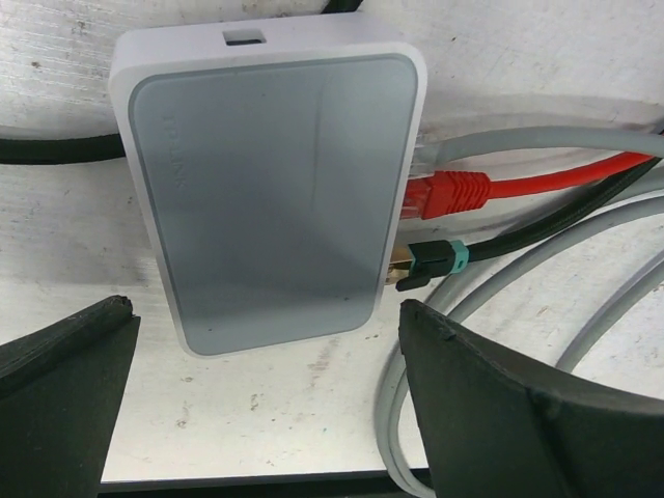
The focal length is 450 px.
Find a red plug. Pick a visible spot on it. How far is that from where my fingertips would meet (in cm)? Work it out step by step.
Where the fingertips would meet: pixel (264, 305), depth ≈ 14.9 cm
Red plug: pixel (448, 192), depth ≈ 13.8 cm
Forward = object depth − fingertip depth = 13.8 − 14.9 = -1.1 cm
Right of the fingertips ≈ 5.7 cm
Down from the fingertips ≈ -3.6 cm
Distance = √(forward² + right² + down²) = √((-1.1)² + 5.7² + (-3.6)²) = 6.8 cm
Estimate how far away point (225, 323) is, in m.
0.146
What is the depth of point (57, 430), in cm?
9.9
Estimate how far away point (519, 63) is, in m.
0.134
